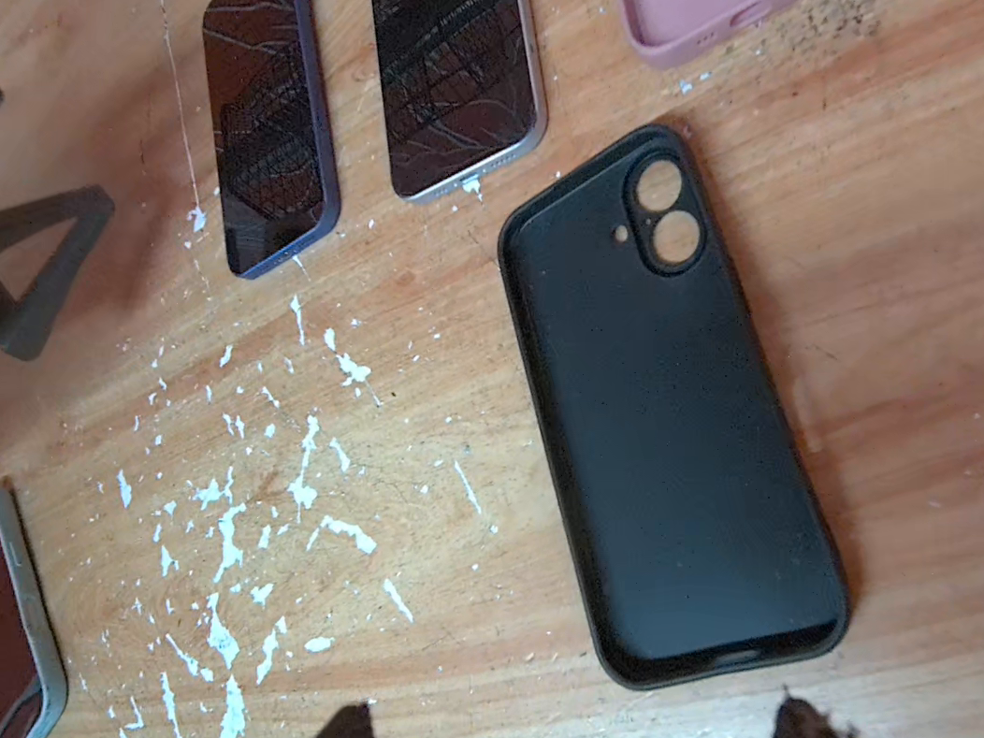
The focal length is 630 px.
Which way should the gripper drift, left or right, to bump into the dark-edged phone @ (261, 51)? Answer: left
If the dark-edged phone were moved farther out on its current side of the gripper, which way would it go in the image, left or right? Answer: left
